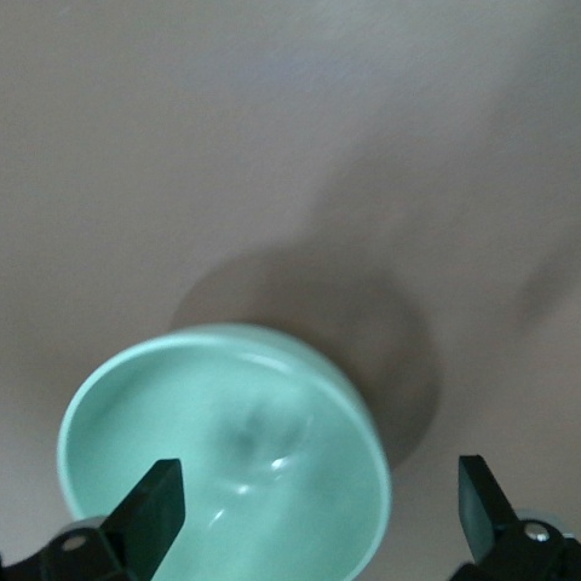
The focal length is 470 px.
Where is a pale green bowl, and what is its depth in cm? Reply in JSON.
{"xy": [269, 429], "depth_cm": 22.1}
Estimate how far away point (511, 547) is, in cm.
9.9
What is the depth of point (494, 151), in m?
0.190
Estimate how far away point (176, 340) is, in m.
0.173
